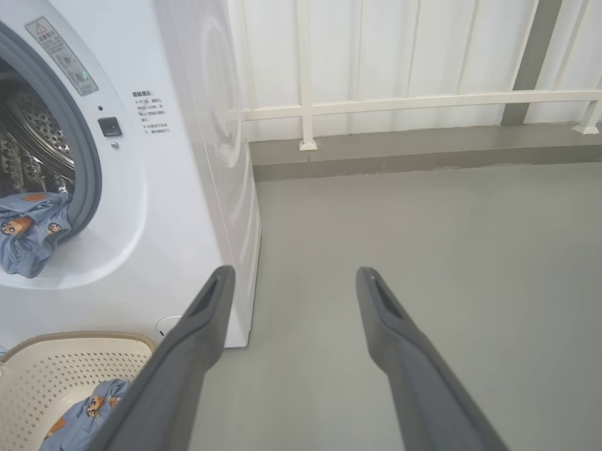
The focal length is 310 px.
> Give me the range from the camera to point x=172, y=287.
495 mm
> Estimate how far from the lens point x=335, y=64 is.
1206 mm
> Give me the depth of point x=187, y=277.
485 mm
